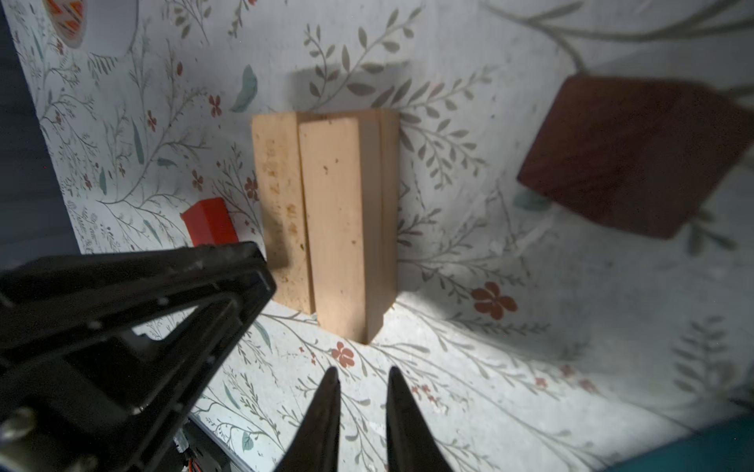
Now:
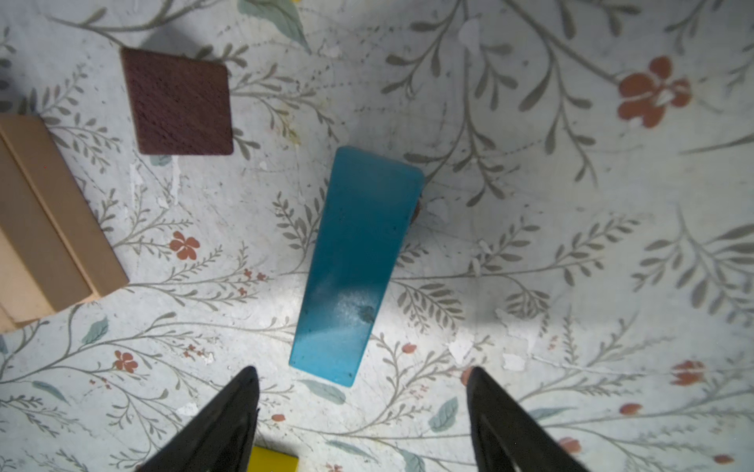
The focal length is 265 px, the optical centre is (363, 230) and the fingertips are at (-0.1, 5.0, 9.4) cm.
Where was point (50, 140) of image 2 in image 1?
[396, 137]
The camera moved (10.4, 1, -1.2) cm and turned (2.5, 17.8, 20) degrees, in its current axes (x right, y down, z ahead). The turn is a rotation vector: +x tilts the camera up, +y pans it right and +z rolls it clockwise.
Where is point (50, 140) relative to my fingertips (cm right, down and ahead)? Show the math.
In image 1: (396, 137)
Lens distortion: small
With the camera's turn undone = (396, 137) rotated by (-2.5, -17.8, -20) degrees = (282, 156)
Shift in x = 282 - 50 = 232 px
Pixels from centre = 282 - 363 = -81 px
Depth = (focal length * move right - pixels from centre * move ahead) / shift = (265 * 10.4 - (-81) * (-1.2)) / 232 = (2756 - 97.2) / 232 = 2658.8 / 232 = 11.5 cm
Right of the camera ≈ -13.7 cm
Down from the camera ≈ -3.7 cm
From the fingertips = (right, down, depth) - fingertips = (-13.7, -3.7, 11.5) - (-0.1, 5.0, 9.4) = (-13.6, -8.7, 2.1) cm
Would closing now pinch that exact spot? no
